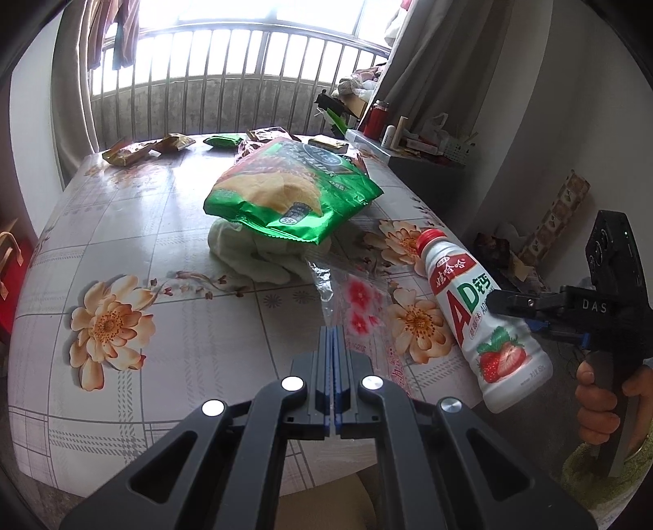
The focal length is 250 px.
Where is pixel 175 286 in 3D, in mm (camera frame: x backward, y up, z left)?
(-185, -11, 128)

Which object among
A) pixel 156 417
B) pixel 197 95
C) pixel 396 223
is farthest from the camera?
pixel 197 95

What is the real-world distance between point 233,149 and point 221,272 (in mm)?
336

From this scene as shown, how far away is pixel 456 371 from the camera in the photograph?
0.187m

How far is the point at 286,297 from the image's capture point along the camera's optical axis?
205mm

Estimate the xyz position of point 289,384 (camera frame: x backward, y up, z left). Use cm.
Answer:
(-7.7, -3.7, 1.2)

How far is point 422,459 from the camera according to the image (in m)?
0.047

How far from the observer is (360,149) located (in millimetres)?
560

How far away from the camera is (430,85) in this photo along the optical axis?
915mm

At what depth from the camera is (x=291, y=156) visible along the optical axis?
0.257 m

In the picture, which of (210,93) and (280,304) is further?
(210,93)

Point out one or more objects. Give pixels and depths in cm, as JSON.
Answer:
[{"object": "floral-print table", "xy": [135, 228], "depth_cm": 21.9}, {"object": "green foil crisp bag", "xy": [294, 196], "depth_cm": 20.6}]

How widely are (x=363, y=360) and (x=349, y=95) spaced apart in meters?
1.675

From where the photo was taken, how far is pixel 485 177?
1.064m

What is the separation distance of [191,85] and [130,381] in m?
2.037

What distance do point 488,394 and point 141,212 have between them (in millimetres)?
399

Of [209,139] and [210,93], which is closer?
[209,139]

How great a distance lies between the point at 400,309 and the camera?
0.733ft
